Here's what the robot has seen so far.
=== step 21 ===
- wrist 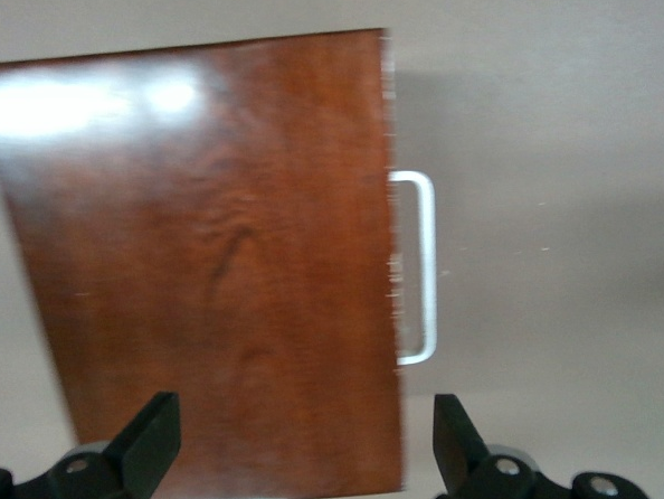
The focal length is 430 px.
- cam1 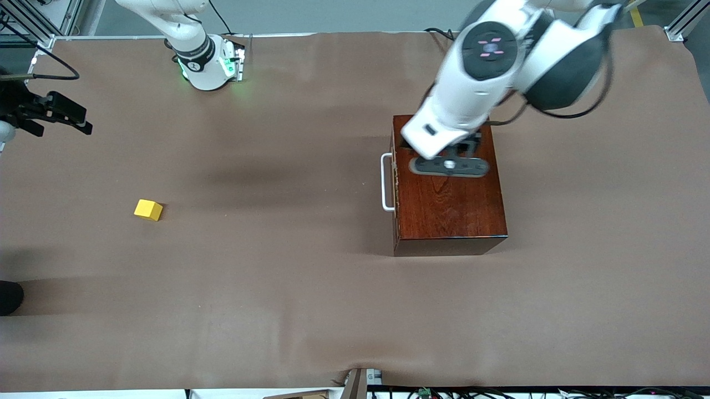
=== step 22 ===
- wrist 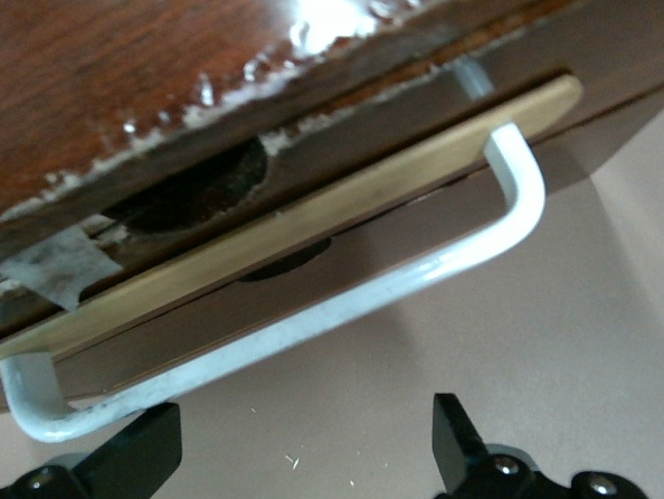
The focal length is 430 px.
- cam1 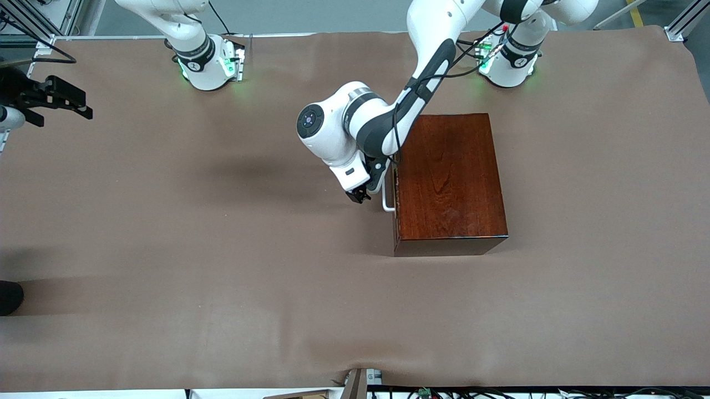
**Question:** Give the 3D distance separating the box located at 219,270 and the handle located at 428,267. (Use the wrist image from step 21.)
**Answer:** 11.5 inches

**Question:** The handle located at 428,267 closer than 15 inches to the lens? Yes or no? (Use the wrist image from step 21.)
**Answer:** no

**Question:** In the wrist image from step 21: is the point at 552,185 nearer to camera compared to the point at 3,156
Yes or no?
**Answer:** no

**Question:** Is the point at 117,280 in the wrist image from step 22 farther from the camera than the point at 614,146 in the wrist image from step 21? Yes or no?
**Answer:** no

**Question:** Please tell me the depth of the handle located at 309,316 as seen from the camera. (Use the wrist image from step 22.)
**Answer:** 4.5 inches

